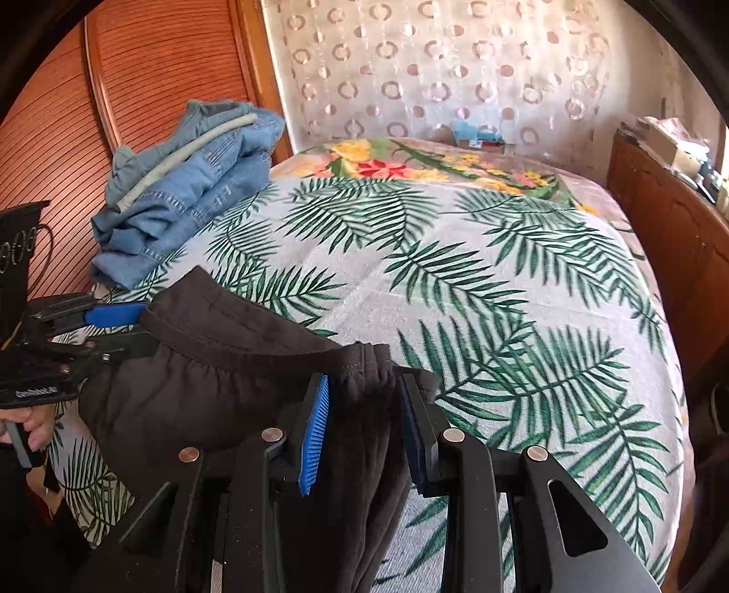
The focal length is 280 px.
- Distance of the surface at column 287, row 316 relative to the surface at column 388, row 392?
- approximately 9.8 cm
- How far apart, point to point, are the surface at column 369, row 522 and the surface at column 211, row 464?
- approximately 7.1 cm
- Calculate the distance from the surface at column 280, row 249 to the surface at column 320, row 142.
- approximately 216.7 cm
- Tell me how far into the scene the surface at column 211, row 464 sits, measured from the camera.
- approximately 6.9 cm
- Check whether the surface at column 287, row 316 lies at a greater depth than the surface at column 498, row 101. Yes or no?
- no
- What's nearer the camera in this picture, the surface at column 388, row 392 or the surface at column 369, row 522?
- the surface at column 369, row 522
